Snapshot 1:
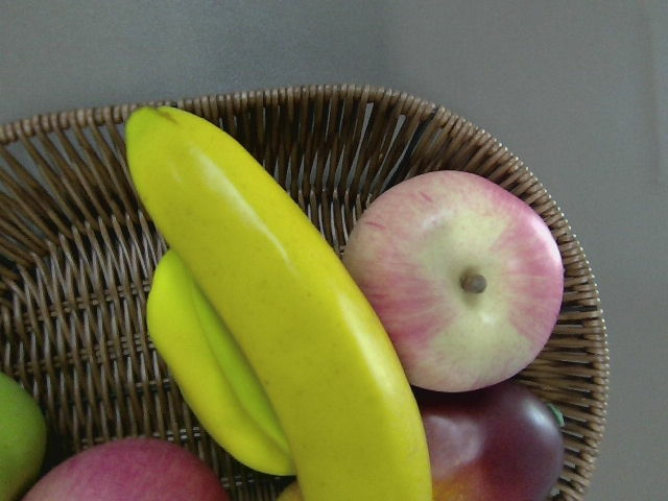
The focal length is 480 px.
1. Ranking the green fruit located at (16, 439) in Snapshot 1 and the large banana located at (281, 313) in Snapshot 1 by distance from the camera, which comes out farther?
green fruit
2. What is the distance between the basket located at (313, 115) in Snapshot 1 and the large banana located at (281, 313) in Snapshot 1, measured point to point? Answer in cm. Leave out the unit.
10.4
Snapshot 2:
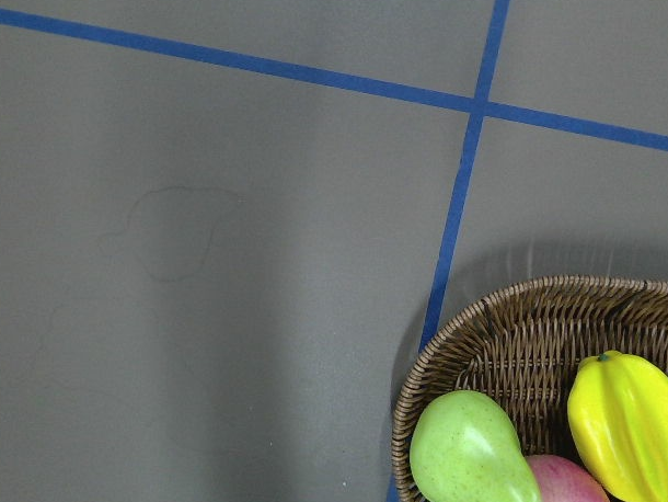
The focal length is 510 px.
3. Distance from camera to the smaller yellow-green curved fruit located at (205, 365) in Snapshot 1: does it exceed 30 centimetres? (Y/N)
N.
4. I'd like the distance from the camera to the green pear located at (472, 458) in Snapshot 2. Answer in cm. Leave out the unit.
30.4
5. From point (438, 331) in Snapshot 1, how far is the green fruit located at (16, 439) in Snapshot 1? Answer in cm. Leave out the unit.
15.2
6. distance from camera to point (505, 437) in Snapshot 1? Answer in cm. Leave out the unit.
18.2
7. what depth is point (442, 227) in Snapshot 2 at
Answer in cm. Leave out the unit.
36.4
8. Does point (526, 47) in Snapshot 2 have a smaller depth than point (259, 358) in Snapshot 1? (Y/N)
N.
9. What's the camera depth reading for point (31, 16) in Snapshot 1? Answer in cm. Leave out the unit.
22.5
